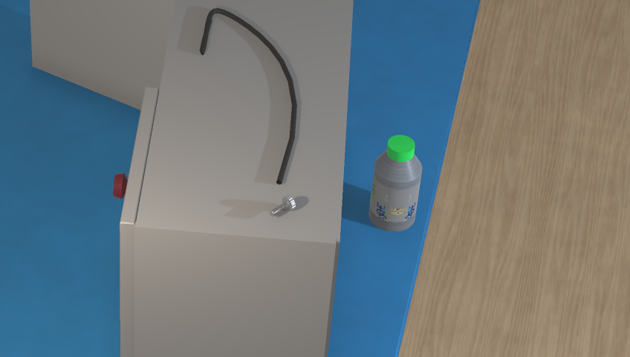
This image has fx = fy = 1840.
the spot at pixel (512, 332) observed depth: 3.1 meters
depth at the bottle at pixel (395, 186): 2.0 meters
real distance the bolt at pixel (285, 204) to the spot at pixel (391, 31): 0.6 meters
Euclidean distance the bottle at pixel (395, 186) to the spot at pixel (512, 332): 1.1 meters
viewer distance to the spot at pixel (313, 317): 1.8 meters
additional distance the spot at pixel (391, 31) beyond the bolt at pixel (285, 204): 0.6 meters
